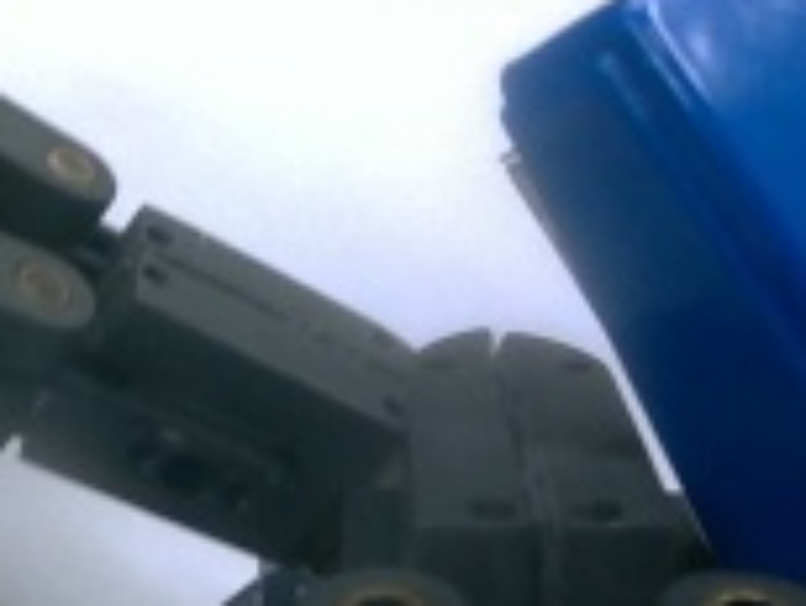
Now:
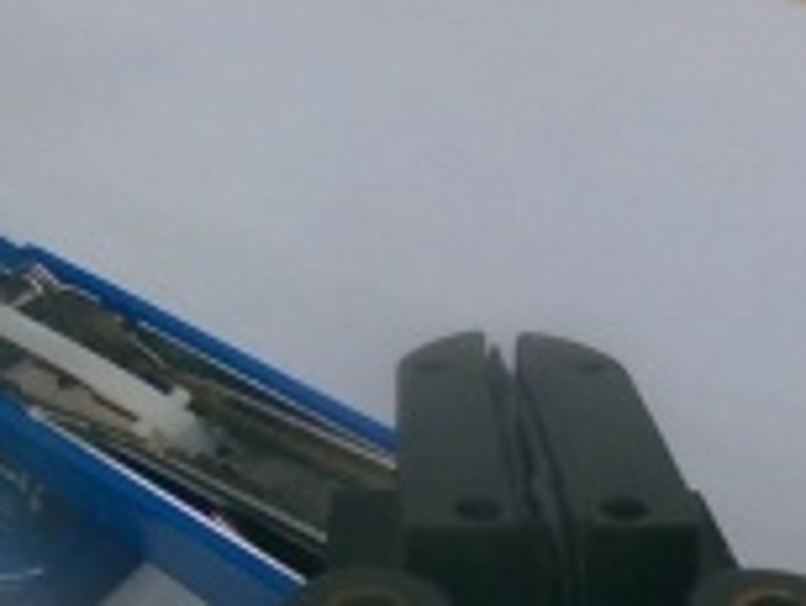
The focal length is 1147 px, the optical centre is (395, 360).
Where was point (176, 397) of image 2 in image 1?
out of view
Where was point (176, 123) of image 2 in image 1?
out of view
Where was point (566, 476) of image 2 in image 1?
on the gripper
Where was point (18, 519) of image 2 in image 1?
out of view
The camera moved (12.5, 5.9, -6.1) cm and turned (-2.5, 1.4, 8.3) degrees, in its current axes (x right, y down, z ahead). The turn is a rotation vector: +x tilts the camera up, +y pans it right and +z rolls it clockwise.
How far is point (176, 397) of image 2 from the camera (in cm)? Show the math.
Match in image 1: out of view, so can't triangulate
Depth ≈ 13.8 cm
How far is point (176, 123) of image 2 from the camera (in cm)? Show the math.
Match in image 1: out of view, so can't triangulate
Depth ≈ 23.9 cm
